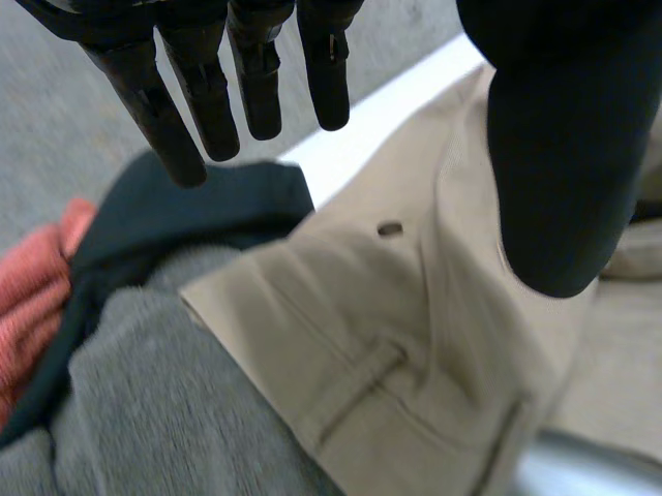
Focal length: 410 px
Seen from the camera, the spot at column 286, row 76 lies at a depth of 62 centimeters.
